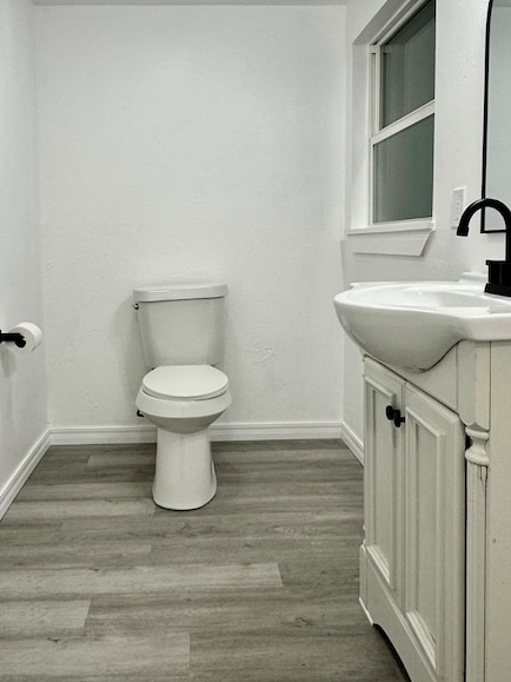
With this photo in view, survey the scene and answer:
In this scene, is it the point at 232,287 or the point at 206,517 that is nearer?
the point at 206,517

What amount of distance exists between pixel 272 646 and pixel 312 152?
1.97m

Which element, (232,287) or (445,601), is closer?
(445,601)

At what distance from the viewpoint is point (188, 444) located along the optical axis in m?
1.94

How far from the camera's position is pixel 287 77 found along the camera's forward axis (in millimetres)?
2305

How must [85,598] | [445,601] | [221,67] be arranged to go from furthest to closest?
[221,67] → [85,598] → [445,601]

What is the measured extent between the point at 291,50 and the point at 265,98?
256mm

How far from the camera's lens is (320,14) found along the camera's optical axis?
2.26 meters

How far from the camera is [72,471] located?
2.24 m

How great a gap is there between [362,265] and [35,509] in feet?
5.35

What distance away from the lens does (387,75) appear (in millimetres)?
2179

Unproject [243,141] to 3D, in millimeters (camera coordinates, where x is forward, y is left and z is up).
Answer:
(2338, 59, 956)

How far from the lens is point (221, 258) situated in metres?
2.43

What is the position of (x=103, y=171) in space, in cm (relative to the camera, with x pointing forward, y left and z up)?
(229, 73, 81)

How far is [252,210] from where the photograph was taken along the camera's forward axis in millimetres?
2406

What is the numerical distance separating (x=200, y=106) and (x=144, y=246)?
721 millimetres

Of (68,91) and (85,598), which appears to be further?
(68,91)

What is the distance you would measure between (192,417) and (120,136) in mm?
1373

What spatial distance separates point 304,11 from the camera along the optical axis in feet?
7.38

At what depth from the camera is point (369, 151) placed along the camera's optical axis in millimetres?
2324

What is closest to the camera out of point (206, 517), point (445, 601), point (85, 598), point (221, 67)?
point (445, 601)

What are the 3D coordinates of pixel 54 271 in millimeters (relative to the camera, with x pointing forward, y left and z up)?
(2360, 971, 337)

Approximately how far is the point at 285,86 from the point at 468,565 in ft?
6.93
